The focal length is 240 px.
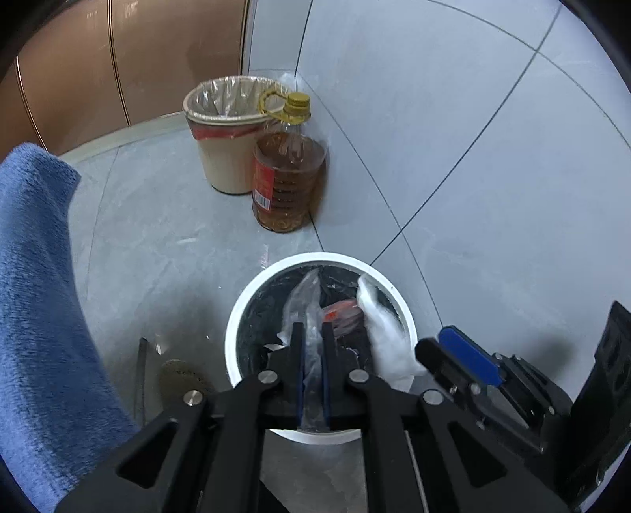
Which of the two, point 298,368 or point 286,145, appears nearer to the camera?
point 298,368

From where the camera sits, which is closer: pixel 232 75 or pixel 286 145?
pixel 286 145

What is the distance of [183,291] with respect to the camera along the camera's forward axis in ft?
1.703

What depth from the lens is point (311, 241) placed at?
0.654 metres

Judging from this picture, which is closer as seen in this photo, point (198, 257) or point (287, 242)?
point (198, 257)

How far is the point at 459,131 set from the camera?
18.9 cm

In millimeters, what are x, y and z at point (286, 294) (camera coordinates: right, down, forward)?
(-38, 44, 364)

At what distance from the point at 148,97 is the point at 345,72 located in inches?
28.31

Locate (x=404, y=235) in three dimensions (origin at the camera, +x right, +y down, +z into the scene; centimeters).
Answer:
(13.1, -4.3, 32.7)

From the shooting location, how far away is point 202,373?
452mm

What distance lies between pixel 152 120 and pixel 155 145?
0.109 m

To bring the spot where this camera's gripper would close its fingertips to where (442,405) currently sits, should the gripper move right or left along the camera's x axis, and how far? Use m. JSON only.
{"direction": "right", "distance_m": 0.041}

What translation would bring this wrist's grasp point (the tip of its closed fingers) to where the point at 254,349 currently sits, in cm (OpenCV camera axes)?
(-8.4, 8.7, 20.2)

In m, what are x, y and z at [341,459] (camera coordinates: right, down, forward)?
(0.066, 0.432, 0.413)

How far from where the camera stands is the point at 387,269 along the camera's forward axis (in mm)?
386

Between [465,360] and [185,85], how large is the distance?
993 mm

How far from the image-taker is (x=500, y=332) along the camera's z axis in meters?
0.192

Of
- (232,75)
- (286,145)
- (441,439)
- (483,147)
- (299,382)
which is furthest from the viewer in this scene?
(232,75)

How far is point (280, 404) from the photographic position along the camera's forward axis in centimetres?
7.1

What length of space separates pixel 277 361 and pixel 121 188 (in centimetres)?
84.8

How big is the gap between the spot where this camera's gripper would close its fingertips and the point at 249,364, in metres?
0.201

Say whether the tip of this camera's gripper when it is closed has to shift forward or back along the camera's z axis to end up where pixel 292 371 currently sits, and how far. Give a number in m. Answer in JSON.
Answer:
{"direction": "back", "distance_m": 0.046}

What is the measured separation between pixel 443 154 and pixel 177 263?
594 millimetres

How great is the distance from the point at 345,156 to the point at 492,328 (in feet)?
1.248

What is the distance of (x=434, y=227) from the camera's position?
26.8 centimetres

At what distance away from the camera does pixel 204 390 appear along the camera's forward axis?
43.3 cm

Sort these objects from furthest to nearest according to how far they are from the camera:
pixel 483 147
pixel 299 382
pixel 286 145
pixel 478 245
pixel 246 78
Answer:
pixel 246 78
pixel 286 145
pixel 478 245
pixel 483 147
pixel 299 382
